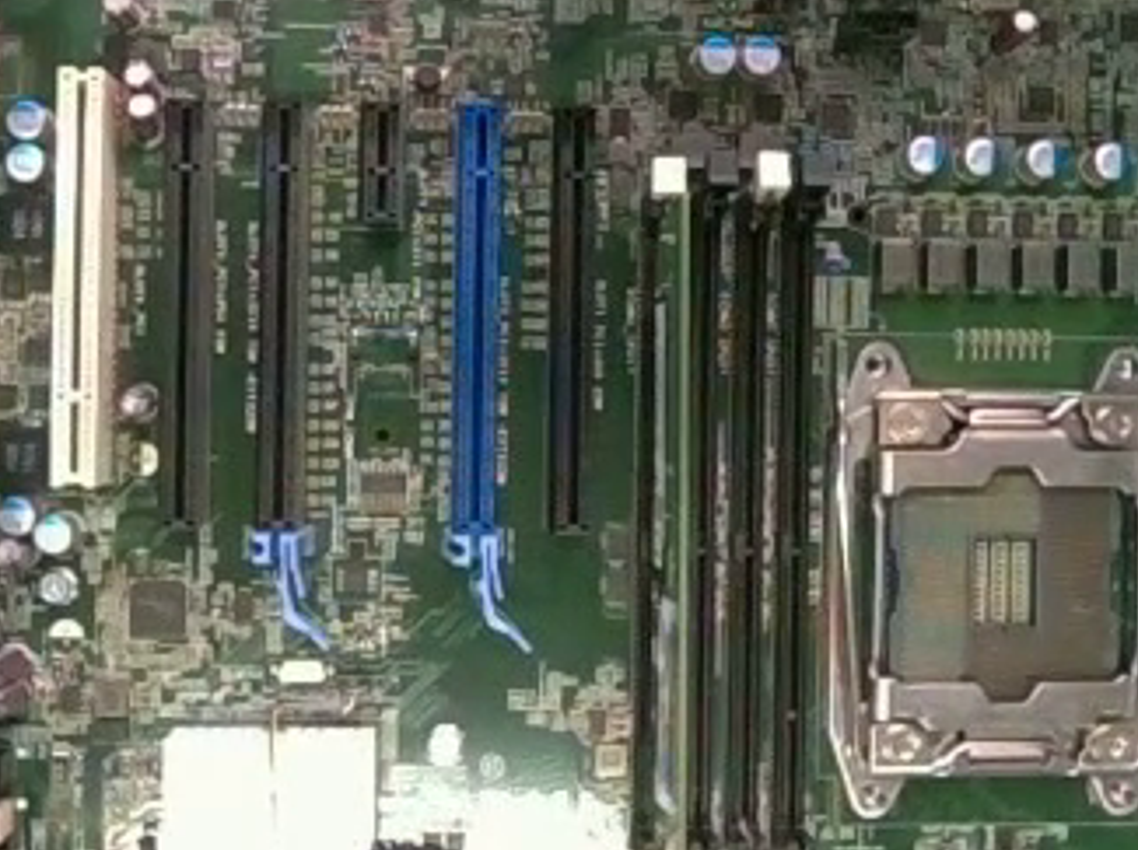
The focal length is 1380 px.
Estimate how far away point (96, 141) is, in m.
0.281
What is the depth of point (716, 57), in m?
0.294
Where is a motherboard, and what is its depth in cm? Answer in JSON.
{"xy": [579, 404], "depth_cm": 29.4}
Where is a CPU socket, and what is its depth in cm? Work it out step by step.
Position in the image: (1006, 638)
Opposite edges: (1008, 393), (1008, 774)
Apparent size = 774 - 393 = 381 px
Actual size: about 8.3 cm
Depth = focal length * actual size / apparent size = 1380 * 8.3 / 381 = 30.1 cm
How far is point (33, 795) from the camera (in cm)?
29.3
